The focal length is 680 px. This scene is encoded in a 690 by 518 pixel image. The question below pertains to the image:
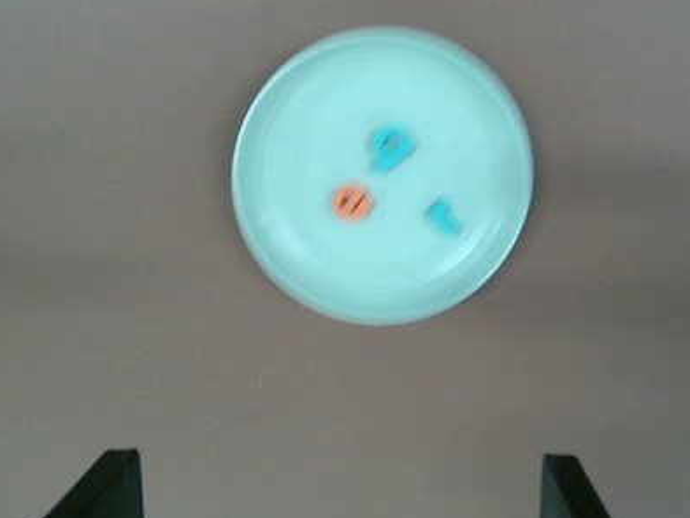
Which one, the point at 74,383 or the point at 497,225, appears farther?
the point at 74,383

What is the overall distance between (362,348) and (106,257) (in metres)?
0.202

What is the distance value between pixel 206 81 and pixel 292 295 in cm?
16.5

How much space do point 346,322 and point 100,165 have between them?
8.23 inches

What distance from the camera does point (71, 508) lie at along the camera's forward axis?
12.9 cm

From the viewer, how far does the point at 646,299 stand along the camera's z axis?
1.594 ft

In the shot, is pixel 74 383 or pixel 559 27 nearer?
pixel 559 27

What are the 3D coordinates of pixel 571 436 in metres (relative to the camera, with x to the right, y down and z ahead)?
(0.178, 0.139, 0.529)

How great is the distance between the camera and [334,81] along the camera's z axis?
17.54 inches

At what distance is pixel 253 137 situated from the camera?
451 mm

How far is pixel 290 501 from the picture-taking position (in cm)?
57.4

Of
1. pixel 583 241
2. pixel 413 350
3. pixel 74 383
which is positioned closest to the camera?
pixel 583 241

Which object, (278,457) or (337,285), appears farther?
(278,457)

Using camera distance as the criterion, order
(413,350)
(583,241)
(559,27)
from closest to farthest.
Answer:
(559,27), (583,241), (413,350)

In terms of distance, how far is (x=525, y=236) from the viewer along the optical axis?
478 millimetres

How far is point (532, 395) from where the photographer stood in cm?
52.1

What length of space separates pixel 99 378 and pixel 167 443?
0.076m

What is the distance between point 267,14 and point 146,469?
1.231 feet

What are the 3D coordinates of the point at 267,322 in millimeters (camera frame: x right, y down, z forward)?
(-57, 47, 520)

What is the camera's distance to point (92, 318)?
0.533 metres

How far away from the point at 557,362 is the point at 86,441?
0.380 meters

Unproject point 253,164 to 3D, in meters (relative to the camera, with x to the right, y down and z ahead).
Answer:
(-0.061, -0.064, 0.462)

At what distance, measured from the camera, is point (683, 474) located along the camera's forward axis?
532 mm
